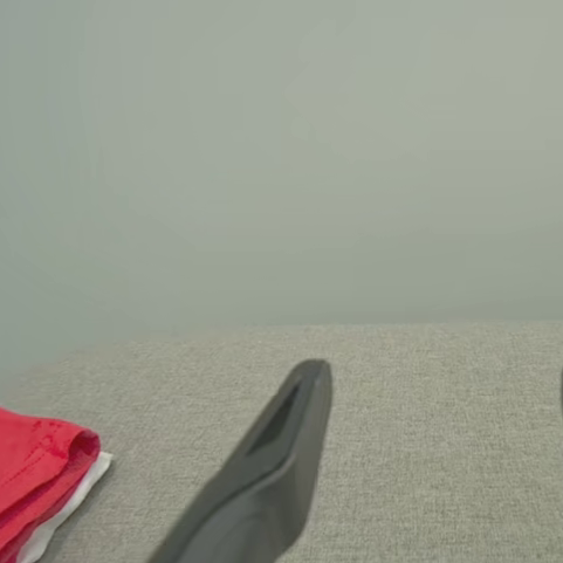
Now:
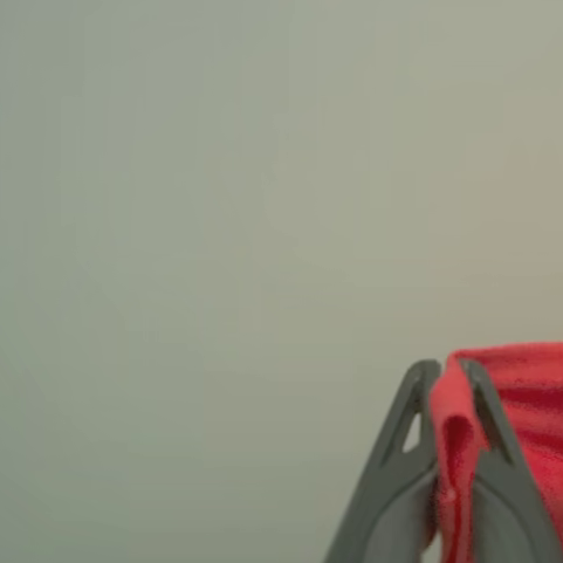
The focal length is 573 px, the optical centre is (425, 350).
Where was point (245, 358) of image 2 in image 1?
[283, 119]
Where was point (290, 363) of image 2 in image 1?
[319, 118]
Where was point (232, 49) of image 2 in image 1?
out of view
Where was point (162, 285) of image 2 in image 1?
[212, 62]
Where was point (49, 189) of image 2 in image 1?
out of view
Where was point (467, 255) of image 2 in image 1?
[445, 0]
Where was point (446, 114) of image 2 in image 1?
out of view
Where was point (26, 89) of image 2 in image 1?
out of view
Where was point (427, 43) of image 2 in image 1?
out of view
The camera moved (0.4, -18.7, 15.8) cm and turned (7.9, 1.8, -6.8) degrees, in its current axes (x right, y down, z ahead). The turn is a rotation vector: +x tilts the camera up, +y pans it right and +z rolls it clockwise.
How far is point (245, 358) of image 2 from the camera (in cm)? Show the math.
Match in image 1: (283, 119)
Lens distortion: small
With the camera's turn undone = (283, 119) rotated by (-7.9, -1.8, 6.8) degrees = (294, 190)
Shift in y = 190 - 358 = -168 px
Pixels from centre = 190 - 350 = -160 px
Depth = (focal length * move down - pixels from centre * move ahead) / shift = (573 * (-18.7) - (-160) * 15.8) / (-168) = (-10715.1 - (-2528)) / (-168) = -8187.1 / (-168) = 48.7 cm
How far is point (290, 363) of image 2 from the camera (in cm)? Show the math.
Match in image 1: (319, 118)
Lens distortion: small
With the camera's turn undone = (319, 118) rotated by (-7.9, -1.8, 6.8) degrees = (328, 193)
Shift in y = 193 - 363 = -170 px
Pixels from centre = 193 - 350 = -157 px
Depth = (focal length * move down - pixels from centre * move ahead) / shift = (573 * (-18.7) - (-157) * 15.8) / (-170) = (-10715.1 - (-2480.6)) / (-170) = -8234.5 / (-170) = 48.4 cm
